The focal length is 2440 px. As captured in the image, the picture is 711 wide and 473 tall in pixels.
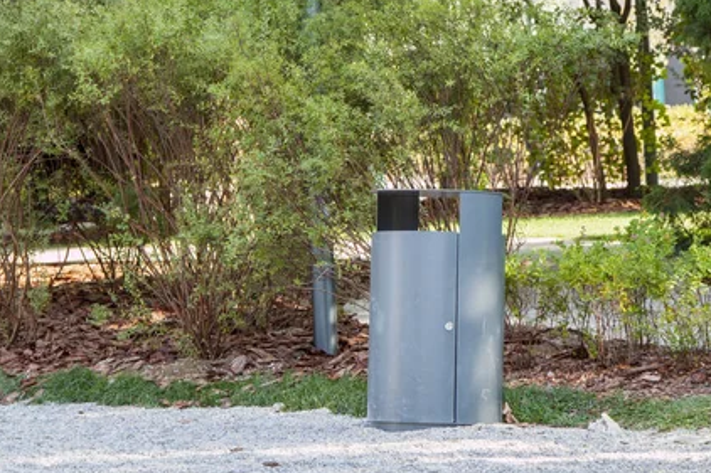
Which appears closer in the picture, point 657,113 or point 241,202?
point 241,202

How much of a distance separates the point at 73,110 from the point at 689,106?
130 ft

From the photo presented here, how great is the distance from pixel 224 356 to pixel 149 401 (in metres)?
1.41

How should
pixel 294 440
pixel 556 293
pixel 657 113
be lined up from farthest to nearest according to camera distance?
pixel 657 113 > pixel 556 293 > pixel 294 440

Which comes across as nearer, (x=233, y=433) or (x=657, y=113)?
(x=233, y=433)

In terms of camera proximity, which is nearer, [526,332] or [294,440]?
[294,440]

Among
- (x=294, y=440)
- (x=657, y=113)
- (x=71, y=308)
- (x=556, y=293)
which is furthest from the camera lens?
(x=657, y=113)

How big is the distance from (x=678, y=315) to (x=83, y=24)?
4.28m

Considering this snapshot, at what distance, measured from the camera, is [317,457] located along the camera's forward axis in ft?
33.5

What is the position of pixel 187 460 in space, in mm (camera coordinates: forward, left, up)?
(10377, 714, -955)

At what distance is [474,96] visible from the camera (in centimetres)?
1432

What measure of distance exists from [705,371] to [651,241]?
111cm

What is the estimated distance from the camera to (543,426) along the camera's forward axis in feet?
38.2

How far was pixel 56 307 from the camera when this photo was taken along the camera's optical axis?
65.3 ft

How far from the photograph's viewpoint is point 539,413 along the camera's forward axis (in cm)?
1215

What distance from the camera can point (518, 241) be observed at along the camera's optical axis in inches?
629

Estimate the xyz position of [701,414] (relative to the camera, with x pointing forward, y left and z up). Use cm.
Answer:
(1151, -164, -85)

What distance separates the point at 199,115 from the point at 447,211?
5.31 feet

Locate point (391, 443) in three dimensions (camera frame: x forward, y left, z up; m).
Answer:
(10.66, -0.16, -0.91)

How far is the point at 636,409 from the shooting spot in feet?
39.5

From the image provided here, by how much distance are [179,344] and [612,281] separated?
11.6 feet

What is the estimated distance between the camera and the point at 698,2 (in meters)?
21.0

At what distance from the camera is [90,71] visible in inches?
570
